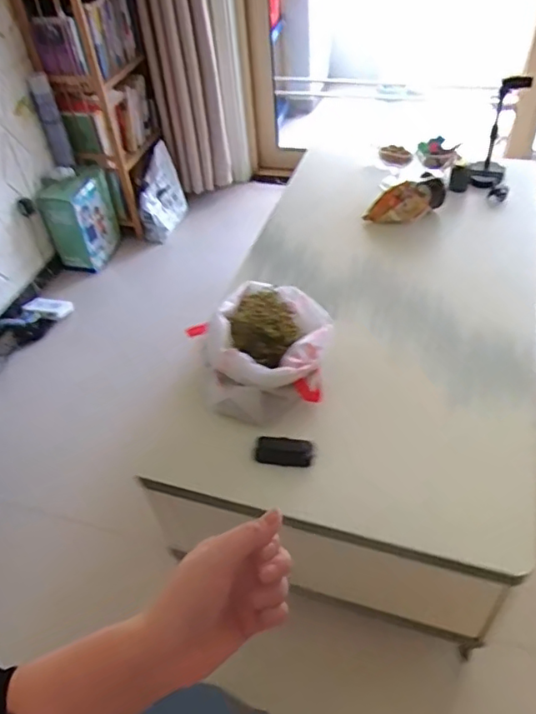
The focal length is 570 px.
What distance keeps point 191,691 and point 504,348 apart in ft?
2.844

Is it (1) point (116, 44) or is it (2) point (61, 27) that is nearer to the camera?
(2) point (61, 27)

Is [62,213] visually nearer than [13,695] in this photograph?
No

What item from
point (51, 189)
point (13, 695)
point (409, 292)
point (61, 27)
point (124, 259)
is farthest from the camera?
point (124, 259)

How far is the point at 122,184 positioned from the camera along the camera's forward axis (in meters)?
2.227

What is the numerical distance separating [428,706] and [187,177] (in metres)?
2.139

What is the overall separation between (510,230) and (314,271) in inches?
20.17

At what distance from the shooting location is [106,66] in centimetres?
209.3

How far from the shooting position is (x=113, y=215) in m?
2.311

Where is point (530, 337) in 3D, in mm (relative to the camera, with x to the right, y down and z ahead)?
(550, -40, 1202)

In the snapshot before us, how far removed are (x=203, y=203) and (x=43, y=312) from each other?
896 millimetres

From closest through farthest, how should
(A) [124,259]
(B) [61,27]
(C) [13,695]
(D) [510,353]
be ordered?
(C) [13,695] < (D) [510,353] < (B) [61,27] < (A) [124,259]

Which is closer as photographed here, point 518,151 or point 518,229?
point 518,229

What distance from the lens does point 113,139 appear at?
2.305 meters

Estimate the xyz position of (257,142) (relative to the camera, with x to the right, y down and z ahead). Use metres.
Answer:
(-0.046, -0.988, 2.623)

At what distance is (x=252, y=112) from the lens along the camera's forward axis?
8.270 feet

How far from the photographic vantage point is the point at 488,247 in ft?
4.723

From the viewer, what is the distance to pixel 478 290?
1.339 m

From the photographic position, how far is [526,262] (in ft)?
4.495

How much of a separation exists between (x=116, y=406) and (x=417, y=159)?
106.2 cm

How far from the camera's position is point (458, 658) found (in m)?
1.252

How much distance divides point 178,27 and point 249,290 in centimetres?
156.5

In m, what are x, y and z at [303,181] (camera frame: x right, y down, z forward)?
(0.104, -0.524, 1.695)
